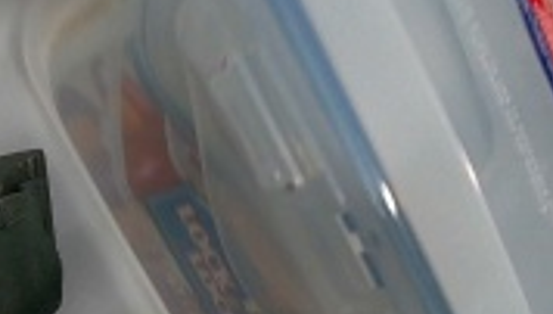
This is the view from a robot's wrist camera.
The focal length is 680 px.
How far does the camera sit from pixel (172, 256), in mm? Roughly 132mm.
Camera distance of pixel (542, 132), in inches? Looks like 5.6in.
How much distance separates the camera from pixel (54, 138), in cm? About 13.6cm.
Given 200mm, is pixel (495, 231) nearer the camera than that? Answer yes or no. Yes.
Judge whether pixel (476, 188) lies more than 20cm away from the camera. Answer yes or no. No.
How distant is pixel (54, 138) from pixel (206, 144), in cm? Roughly 4.3cm.
